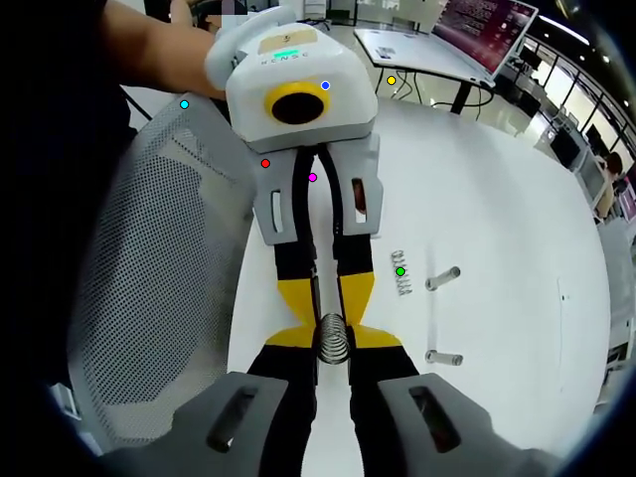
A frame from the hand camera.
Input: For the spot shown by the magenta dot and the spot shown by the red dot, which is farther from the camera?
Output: The spot shown by the magenta dot is the farther one.
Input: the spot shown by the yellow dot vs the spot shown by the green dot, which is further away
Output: Looks like the spot shown by the yellow dot.
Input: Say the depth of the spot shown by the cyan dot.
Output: It's about 16.5 centimeters away.
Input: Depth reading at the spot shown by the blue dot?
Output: Depth: 6.8 centimeters.
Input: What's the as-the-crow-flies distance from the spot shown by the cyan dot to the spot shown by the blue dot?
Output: My estimate is 20.9 centimeters.
